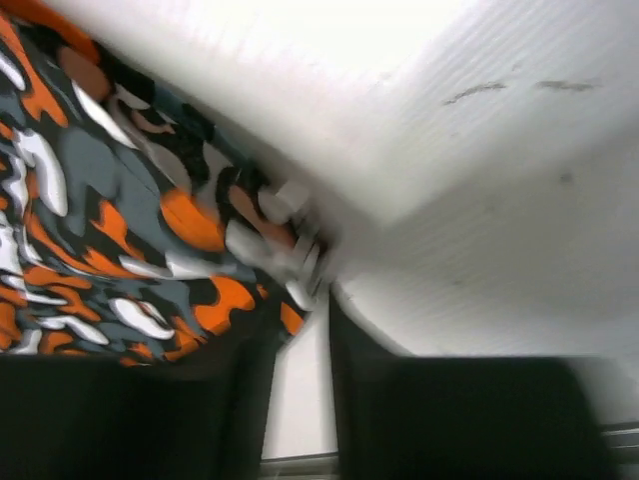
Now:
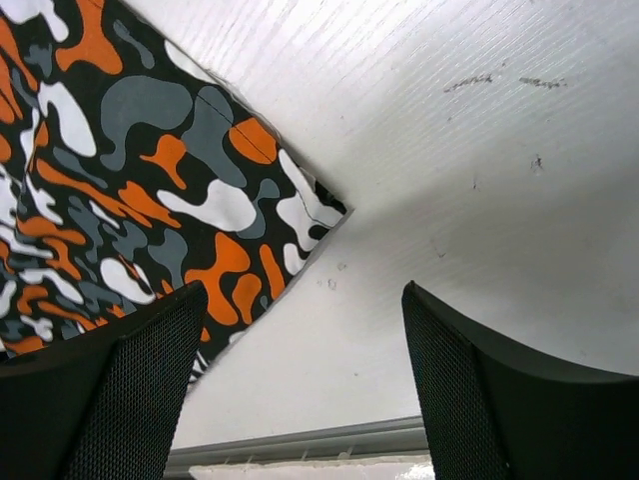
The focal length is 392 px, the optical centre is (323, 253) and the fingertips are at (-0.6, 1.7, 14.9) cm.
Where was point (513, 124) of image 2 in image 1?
[534, 134]
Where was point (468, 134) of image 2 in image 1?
[478, 149]
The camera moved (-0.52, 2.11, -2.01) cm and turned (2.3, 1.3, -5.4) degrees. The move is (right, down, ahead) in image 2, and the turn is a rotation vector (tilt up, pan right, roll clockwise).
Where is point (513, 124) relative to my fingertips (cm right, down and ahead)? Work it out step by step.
Match in image 1: (534, 134)
Lens distortion: small
With the camera's turn undone = (534, 134) rotated by (-2.3, -1.3, 5.4) degrees = (530, 172)
Disparity in y = 172 − 124 = 48 px
Pixels from centre = 172 − 253 = -81 px
Depth = (focal length × move down − pixels from centre × move ahead) ÷ disparity = (392 × 2.11 − (-81) × (-2.01)) ÷ 48 = (827.12 − 162.81) ÷ 48 = 664.31 ÷ 48 = 13.8 cm
Right of the camera = (x − centre x) × depth ÷ focal length = (513 − 323) × 13.8 ÷ 392 = 6.7 cm
Down from the camera = (y − centre y) × depth ÷ focal length = (124 − 253) × 13.8 ÷ 392 = -4.5 cm
Offset = (right, down, depth) − fingertips = (6.7, -4.5, 13.8) − (-0.6, 1.7, 14.9) = (7.3, -6.2, -1.1) cm
Between the fingers? no
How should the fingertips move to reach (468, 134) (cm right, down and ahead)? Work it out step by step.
Match in image 1: (478, 149)
Lens distortion: small
With the camera's turn undone = (478, 149) rotated by (-2.3, -1.3, 5.4) degrees = (475, 181)
Disparity in y = 181 − 134 = 47 px
Pixels from centre = 181 − 253 = -72 px
Depth = (focal length × move down − pixels from centre × move ahead) ÷ disparity = (392 × 2.11 − (-72) × (-2.01)) ÷ 47 = (827.12 − 144.72) ÷ 47 = 682.4 ÷ 47 = 14.5 cm
Right of the camera = (x − centre x) × depth ÷ focal length = (468 − 323) × 14.5 ÷ 392 = 5.4 cm
Down from the camera = (y − centre y) × depth ÷ focal length = (134 − 253) × 14.5 ÷ 392 = -4.4 cm
Offset = (right, down, depth) − fingertips = (5.4, -4.4, 14.5) − (-0.6, 1.7, 14.9) = (6.0, -6.1, -0.4) cm
Between the fingers? no
